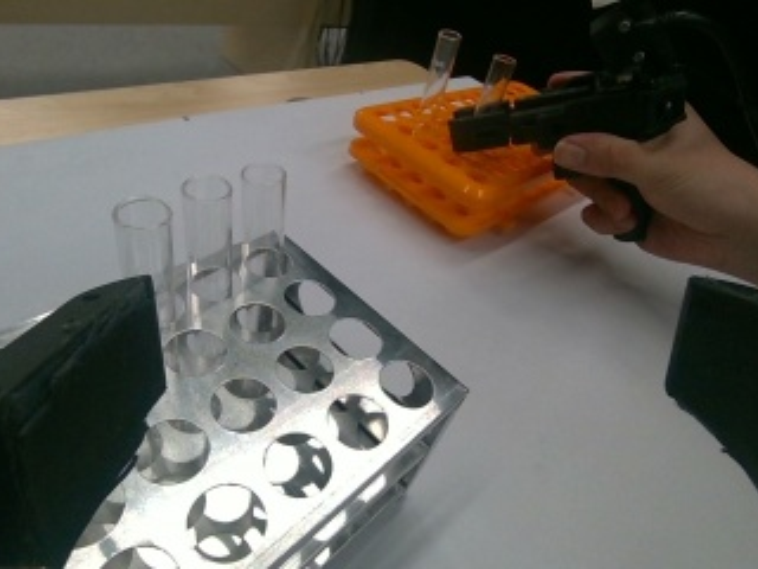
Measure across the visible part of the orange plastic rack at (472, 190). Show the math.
Physical span ~ 13.4 cm
Edges: (395, 103), (518, 221)
Span in pixels = sqrt((518 - 395)**2 + (221 - 103)**2) = 170 px
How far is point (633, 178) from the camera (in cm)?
30.5
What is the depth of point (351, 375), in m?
0.164
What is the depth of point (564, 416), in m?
0.273
